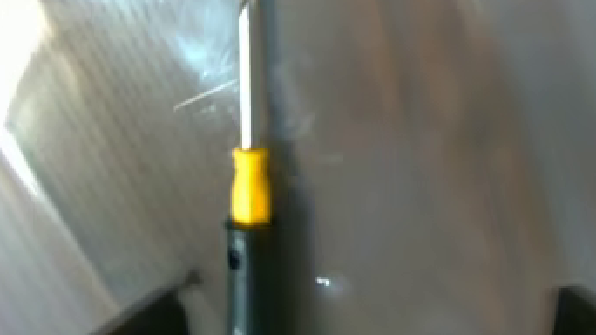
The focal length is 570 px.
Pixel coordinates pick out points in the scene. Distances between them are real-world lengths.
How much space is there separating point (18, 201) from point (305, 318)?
0.361ft

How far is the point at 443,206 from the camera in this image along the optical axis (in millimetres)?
192

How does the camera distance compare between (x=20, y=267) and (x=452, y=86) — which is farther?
(x=20, y=267)

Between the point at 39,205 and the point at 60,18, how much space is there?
0.07 m

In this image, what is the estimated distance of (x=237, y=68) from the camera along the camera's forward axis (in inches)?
7.24

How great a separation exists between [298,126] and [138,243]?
0.07m

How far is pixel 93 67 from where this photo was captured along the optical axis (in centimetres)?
19.1

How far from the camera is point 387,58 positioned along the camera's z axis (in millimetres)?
176

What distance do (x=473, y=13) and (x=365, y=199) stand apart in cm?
7.2

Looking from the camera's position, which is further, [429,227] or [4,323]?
[4,323]

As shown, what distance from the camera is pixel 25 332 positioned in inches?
9.13

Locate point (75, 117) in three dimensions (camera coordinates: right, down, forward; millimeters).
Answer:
(-73, -17, 198)

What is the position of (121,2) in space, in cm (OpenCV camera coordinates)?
(-5.5, -5.2, 18.2)

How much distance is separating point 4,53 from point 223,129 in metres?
0.07

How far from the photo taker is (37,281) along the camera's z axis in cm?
22.3

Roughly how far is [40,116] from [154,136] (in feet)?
0.13

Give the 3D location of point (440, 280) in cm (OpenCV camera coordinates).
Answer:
(5.1, 4.0, 20.2)

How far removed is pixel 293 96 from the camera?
185 millimetres

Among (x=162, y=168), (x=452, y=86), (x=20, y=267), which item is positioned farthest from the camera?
(x=20, y=267)

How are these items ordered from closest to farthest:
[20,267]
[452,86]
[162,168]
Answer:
[452,86], [162,168], [20,267]

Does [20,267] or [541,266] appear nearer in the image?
[541,266]

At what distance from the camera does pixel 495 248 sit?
7.67 inches

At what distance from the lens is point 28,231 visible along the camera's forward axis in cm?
21.6
